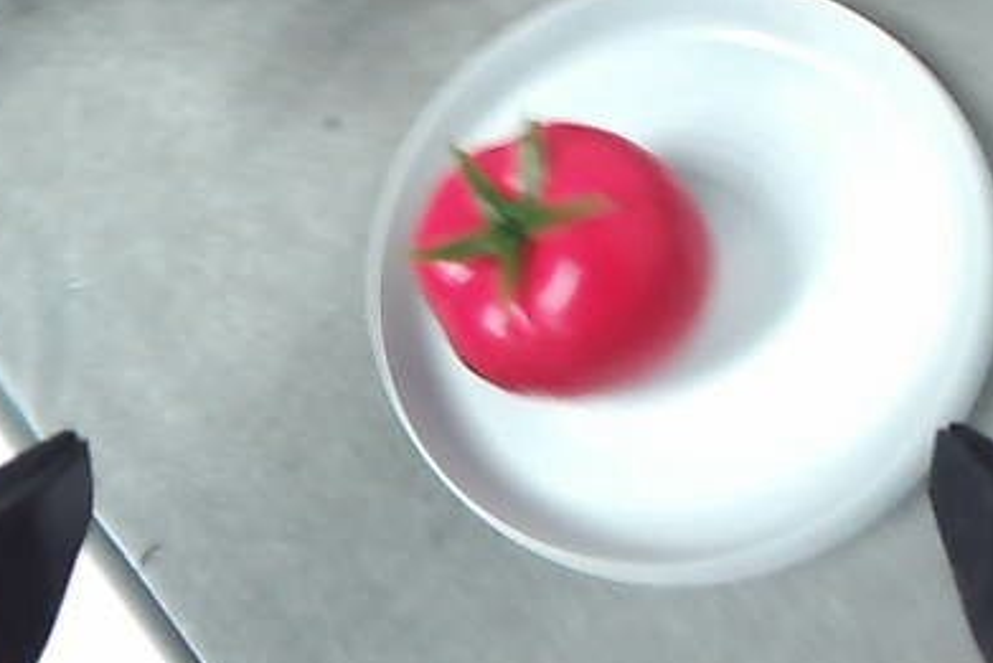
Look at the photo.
The along-axis distance from the fingertips to the plate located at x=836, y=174 works out to 21.5 cm.
The side of the gripper that the plate is on is the right.
Distance from the fingertips to the tomato: 17.1 cm.
